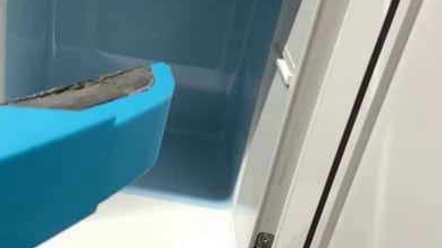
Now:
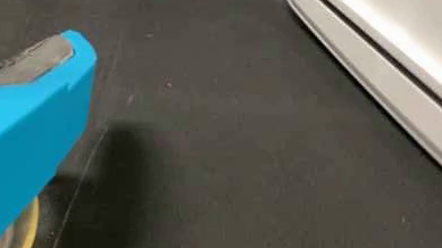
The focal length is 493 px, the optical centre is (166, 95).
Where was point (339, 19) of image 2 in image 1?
out of view
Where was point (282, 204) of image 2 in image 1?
out of view
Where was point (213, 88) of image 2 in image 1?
out of view
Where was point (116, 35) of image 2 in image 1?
out of view
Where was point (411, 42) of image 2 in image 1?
out of view
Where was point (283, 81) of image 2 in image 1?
out of view
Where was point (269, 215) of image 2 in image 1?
out of view
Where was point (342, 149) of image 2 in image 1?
out of view
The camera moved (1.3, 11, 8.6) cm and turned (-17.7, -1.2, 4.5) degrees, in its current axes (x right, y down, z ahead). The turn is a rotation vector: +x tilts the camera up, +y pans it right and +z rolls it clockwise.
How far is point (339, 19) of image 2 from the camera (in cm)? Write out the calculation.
In image 1: out of view, so can't triangulate
Estimated depth ≈ 25.4 cm
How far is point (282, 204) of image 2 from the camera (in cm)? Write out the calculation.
In image 1: out of view, so can't triangulate
Estimated depth ≈ 20.0 cm
